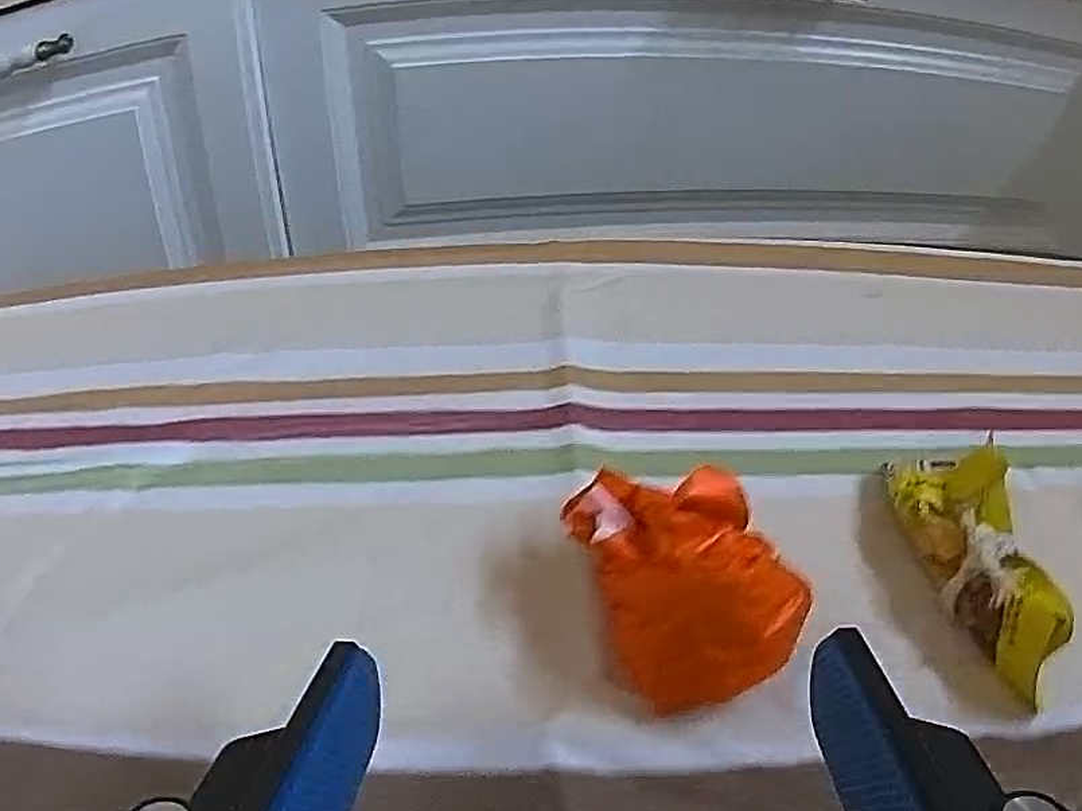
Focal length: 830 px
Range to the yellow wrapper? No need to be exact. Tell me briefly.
About 17 cm from the camera.

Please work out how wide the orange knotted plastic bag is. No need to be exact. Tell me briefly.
I'd say 4 cm.

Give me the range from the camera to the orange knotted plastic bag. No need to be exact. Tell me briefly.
It's roughly 16 cm from the lens.

